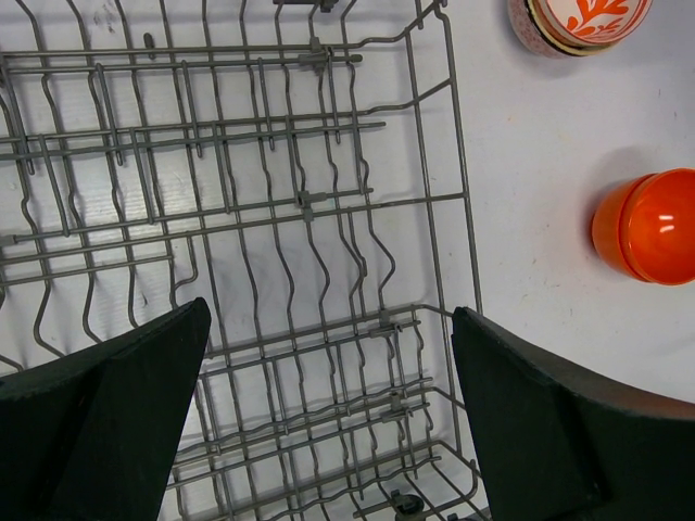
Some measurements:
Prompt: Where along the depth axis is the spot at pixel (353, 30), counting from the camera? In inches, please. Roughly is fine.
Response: around 15 in

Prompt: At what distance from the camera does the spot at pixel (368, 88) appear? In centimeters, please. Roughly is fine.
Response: around 38 cm

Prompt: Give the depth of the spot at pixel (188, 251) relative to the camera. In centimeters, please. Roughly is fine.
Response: around 34 cm

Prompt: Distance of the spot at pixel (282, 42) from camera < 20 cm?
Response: no

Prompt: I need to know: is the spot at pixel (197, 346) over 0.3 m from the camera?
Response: no

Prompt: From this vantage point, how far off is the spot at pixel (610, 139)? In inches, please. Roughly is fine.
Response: around 18 in

